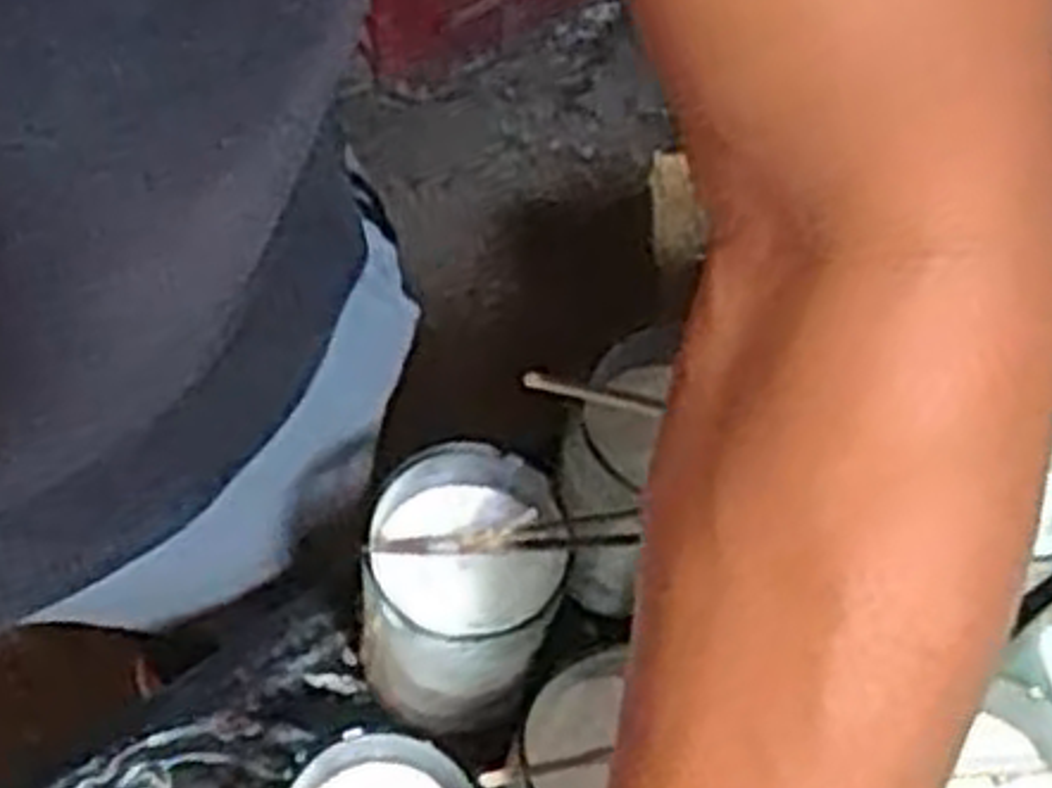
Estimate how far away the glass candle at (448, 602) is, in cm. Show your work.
Opposite edges: (468, 440), (466, 734)
Real size ≈ 10.3 cm
Size in pixels = √((468 − 466)² + (734 − 440)²) = 294 px
Focal length ≈ 1520 px
Depth = focal length × real size ÷ size in pixels = 1520 × 10.3 ÷ 294 = 53.3 cm
